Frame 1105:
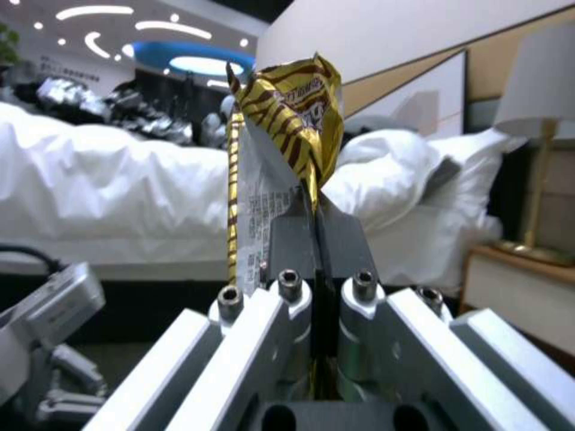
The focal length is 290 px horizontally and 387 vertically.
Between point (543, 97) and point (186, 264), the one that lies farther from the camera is point (543, 97).
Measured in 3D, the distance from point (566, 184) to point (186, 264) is 126.5 centimetres.
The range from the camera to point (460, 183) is 110.3 centimetres.
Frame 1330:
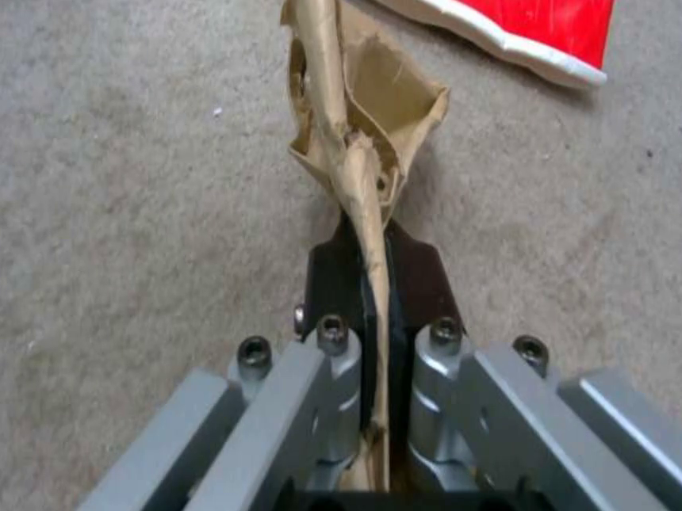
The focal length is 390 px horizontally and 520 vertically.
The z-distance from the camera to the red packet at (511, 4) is 21.3 centimetres.
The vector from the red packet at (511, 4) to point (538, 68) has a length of 3.1 centimetres.
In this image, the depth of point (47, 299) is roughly 14.3 centimetres.
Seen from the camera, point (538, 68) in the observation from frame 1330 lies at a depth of 21.9 centimetres.
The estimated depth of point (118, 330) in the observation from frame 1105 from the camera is 67.4 centimetres.
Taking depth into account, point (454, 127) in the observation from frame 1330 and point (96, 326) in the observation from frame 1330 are 17.7 centimetres apart.
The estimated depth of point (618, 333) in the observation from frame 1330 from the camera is 17.8 centimetres.
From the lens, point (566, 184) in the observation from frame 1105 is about 100.0 centimetres away.
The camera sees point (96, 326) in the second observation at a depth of 14.2 centimetres.
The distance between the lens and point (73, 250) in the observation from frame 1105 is 55.8 centimetres.
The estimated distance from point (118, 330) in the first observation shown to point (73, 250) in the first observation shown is 18.9 centimetres.
